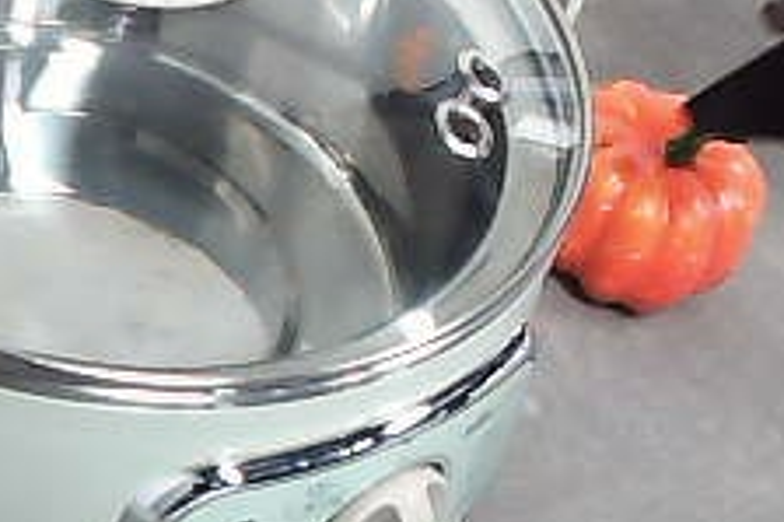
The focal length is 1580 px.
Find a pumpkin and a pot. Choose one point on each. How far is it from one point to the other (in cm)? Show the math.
Pumpkin: pixel (666, 218), depth ≈ 53.3 cm
Pot: pixel (68, 141), depth ≈ 50.7 cm
Offset in the image plane ≈ 19.8 cm
Depth offset = 53.3 - 50.7 = 2.6 cm
Total distance = √(offset in the image plane² + depth offset²) = √(19.8² + 2.6²) = 20.0 cm
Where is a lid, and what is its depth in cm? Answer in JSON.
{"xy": [68, 61], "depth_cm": 48.8}
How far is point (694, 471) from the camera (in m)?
0.522
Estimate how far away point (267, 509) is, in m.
0.338
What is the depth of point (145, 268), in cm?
50.7
